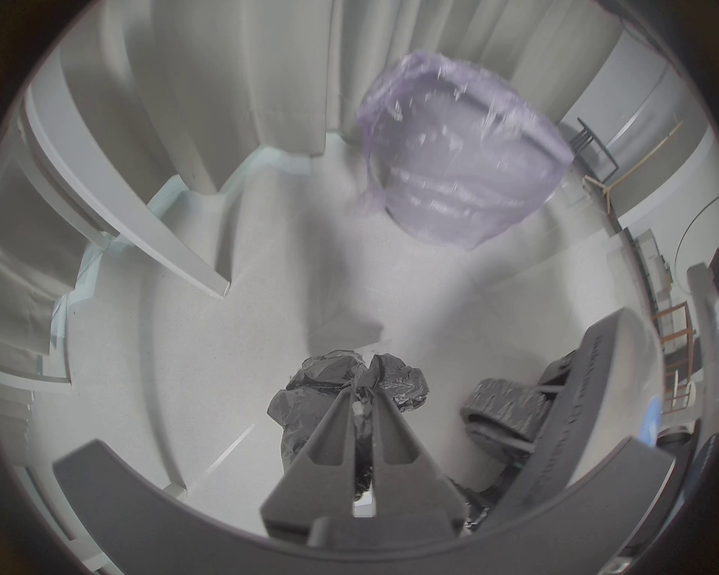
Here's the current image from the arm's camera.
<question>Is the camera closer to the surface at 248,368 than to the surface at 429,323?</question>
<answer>Yes</answer>
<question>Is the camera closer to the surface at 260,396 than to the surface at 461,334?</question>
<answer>Yes</answer>
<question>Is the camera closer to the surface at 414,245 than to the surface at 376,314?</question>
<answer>No</answer>
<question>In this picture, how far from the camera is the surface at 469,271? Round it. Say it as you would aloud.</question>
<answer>Thirty-four centimetres</answer>
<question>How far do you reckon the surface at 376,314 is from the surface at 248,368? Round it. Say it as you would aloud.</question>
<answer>Nineteen centimetres</answer>
